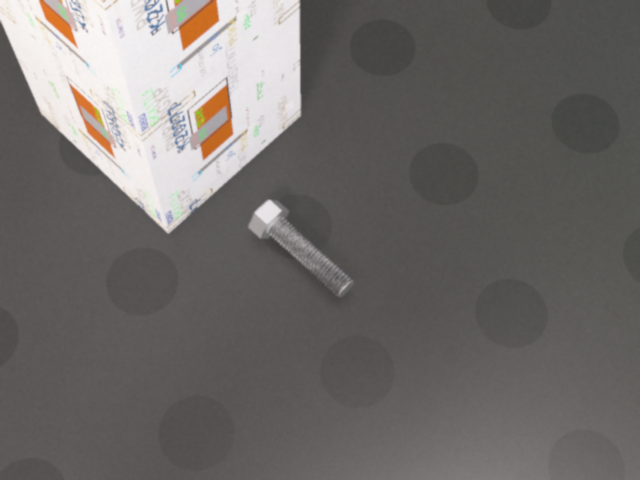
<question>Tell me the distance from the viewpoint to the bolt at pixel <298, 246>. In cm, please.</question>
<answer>Approx. 39.3 centimetres.</answer>
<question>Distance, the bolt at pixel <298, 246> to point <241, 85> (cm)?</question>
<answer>Approx. 6.1 centimetres.</answer>
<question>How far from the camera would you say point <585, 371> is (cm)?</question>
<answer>Approx. 38.7 centimetres.</answer>
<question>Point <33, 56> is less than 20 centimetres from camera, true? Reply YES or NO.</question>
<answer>NO.</answer>
